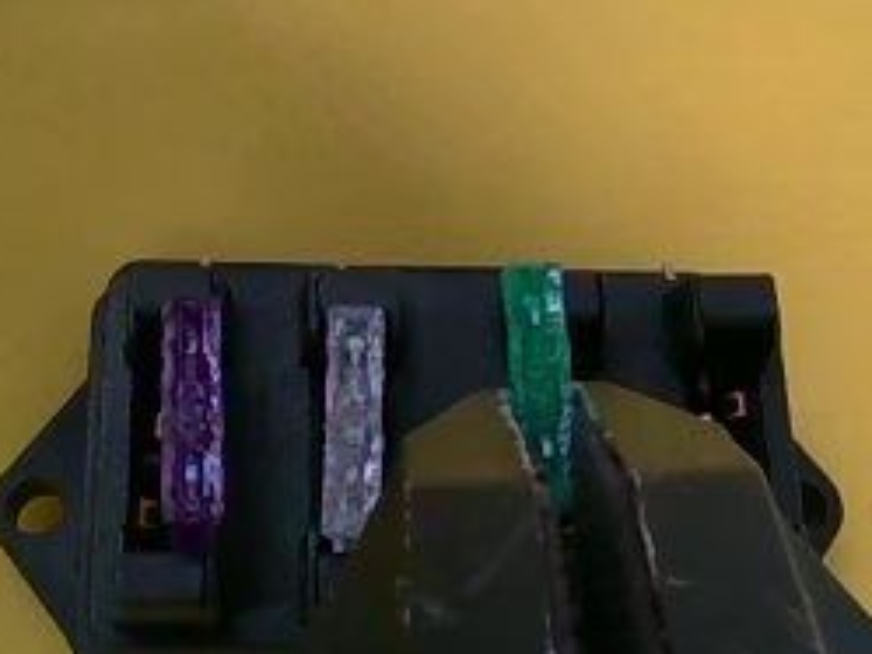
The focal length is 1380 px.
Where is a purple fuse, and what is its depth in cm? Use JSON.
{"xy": [187, 414], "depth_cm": 12.2}
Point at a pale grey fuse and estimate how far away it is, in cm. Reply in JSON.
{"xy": [351, 435], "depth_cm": 12.4}
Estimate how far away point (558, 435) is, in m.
0.10
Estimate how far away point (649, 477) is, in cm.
7.9
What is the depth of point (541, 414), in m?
0.10
